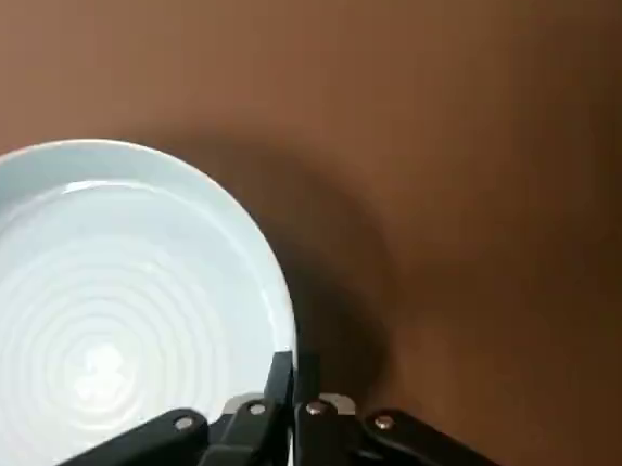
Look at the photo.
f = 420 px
How far back from the lens is point (449, 382)?
Options: 15.0 in | 7.9 in
7.9 in
How far back from the lens is point (413, 442)?
Options: 3.7 in | 2.0 in | 0.5 in | 1.0 in
3.7 in
How far back from the lens is point (12, 248)?
Options: 6.6 in | 1.5 in | 3.2 in | 13.8 in
6.6 in
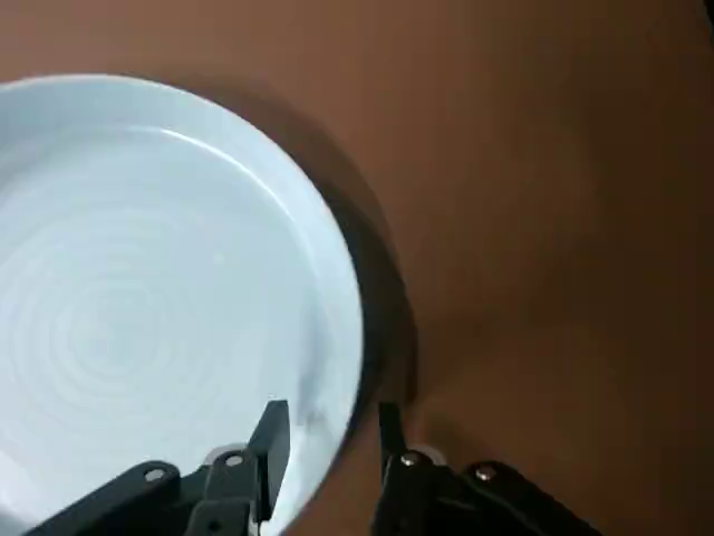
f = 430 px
How far back from the lens is point (666, 505)?
Options: 7.2 in | 2.2 in | 1.2 in | 4.0 in
7.2 in
How far back from the lens is point (623, 130)?
Options: 3.9 in | 7.6 in
7.6 in
How far back from the lens is point (335, 103)?
Options: 7.0 in | 3.8 in
7.0 in
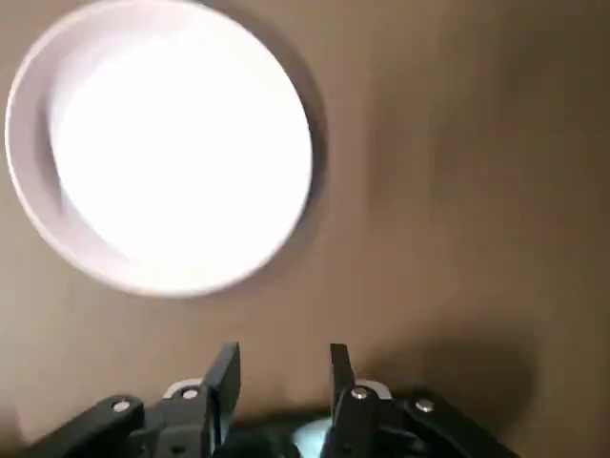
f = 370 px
How far back from the lens is point (193, 123)?
Options: 5.4 in | 9.9 in
9.9 in
How far back from the lens is point (111, 23)?
Options: 18.4 in | 38.1 in | 4.3 in | 8.9 in
8.9 in
How far back from the lens is point (71, 410)?
Options: 11.1 in | 22.6 in
11.1 in
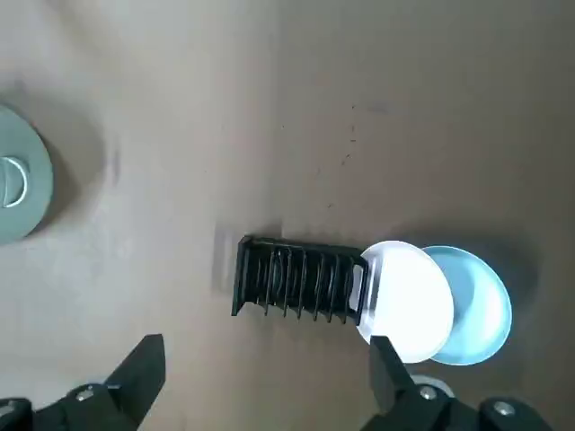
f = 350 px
How far back from the lens is point (20, 37)?
Options: 16.2 in | 23.3 in
23.3 in
How far back from the lens is point (199, 252)?
Options: 24.4 in | 68.6 in | 40.9 in | 14.6 in
24.4 in
How far back from the lens is point (510, 76)?
Options: 72.1 in | 128.6 in | 22.7 in | 40.4 in
22.7 in
